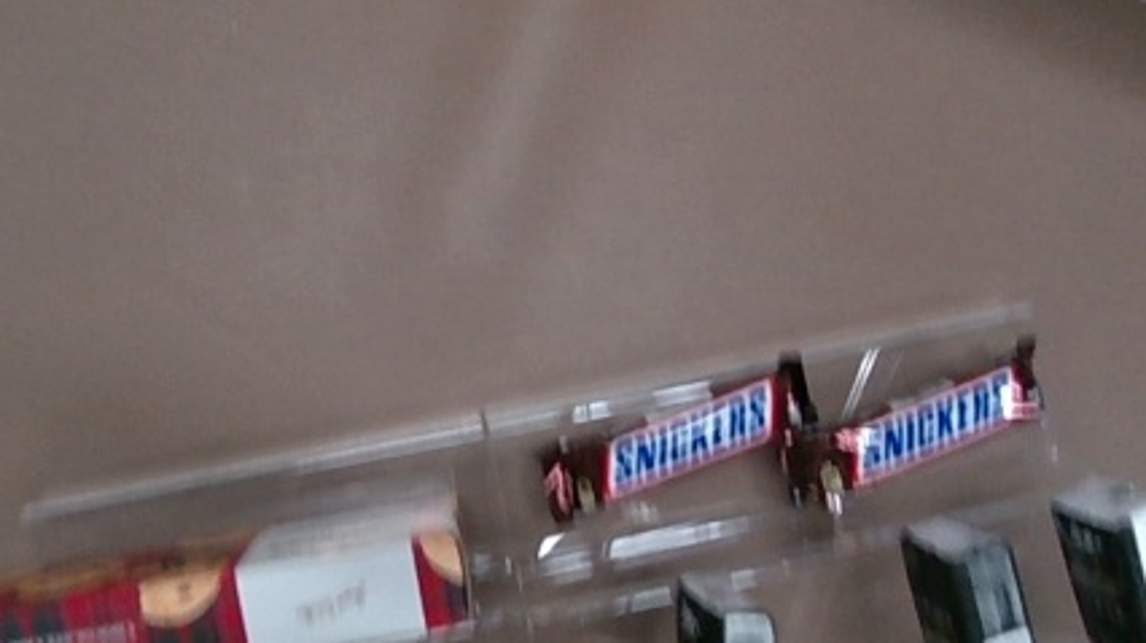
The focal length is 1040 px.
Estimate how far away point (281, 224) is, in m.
0.527
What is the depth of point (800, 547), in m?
0.544
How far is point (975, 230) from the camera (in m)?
0.550
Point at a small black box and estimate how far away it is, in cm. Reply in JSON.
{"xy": [964, 569], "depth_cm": 41.3}
